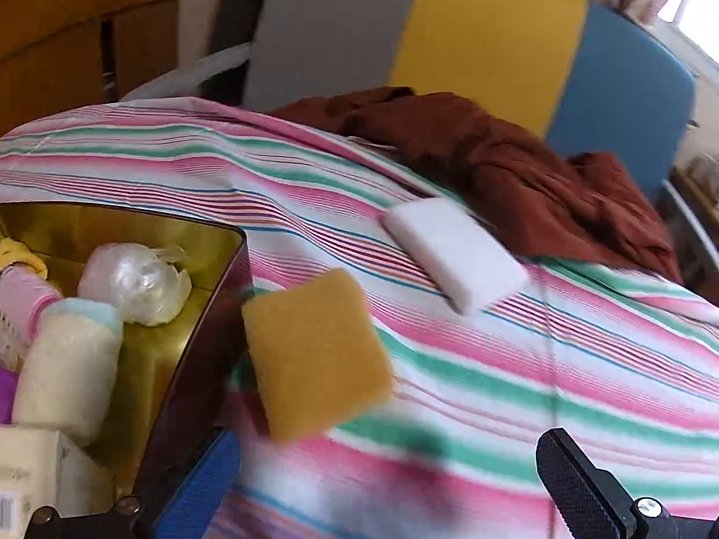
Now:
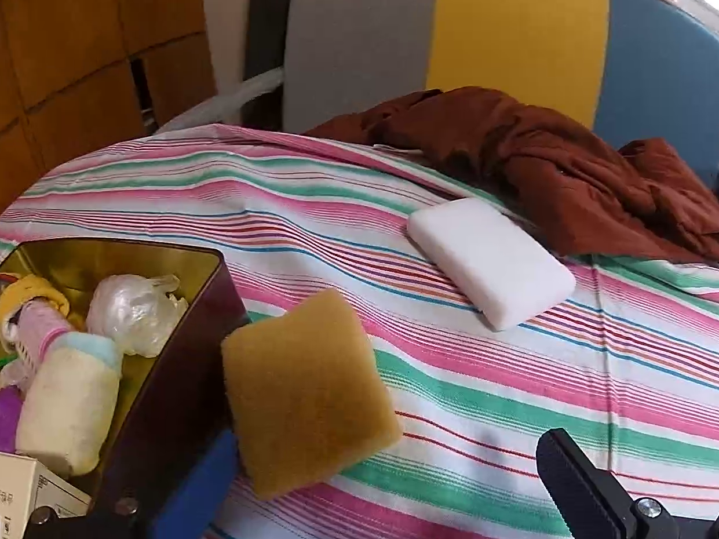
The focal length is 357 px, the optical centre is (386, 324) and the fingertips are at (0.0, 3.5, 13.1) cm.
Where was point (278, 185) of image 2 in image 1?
[261, 166]
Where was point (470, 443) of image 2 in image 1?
[445, 403]
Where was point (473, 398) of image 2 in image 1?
[444, 368]
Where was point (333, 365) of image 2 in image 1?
[343, 335]
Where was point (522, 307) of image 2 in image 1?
[483, 296]
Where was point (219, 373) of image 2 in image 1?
[242, 341]
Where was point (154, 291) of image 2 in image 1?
[158, 261]
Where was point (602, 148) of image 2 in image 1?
[559, 163]
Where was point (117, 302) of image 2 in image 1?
[123, 270]
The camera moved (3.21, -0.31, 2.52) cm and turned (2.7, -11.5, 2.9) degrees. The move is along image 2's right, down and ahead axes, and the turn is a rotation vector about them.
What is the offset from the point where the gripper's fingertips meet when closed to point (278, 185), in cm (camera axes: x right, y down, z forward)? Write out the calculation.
Same point in image 1: (261, 166)
Lens distortion: too large to triangulate
Depth ≈ 27.6 cm
Right of the camera ≈ -9.1 cm
Down from the camera ≈ -11.8 cm
Offset = (right, down, depth) - fingertips = (-9.1, -11.8, 27.6) - (0.0, 3.5, 13.1) = (-9.1, -15.3, 14.5) cm
Would the fingertips close on that exact spot? no
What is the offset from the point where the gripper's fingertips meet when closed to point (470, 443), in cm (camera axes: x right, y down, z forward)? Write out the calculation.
Same point in image 1: (445, 403)
Lens distortion: small
With the camera's turn undone = (445, 403) rotated by (-2.7, 11.5, -2.9) degrees = (528, 421)
Parallax in x = 528 - 470 = 58 px
Pixels from centre = 528 - 386 = 142 px
Depth = (focal length × move right - pixels from centre × move ahead) / parallax = (357 × 3.21 - 142 × 2.52) / 58 = (1145.97 - 357.84) / 58 = 788.13 / 58 = 13.6 cm
Right of the camera ≈ 3.4 cm
Down from the camera ≈ 4.8 cm
Offset = (right, down, depth) - fingertips = (3.4, 4.8, 13.6) - (0.0, 3.5, 13.1) = (3.4, 1.3, 0.5) cm
Would the fingertips close on that exact spot? maybe
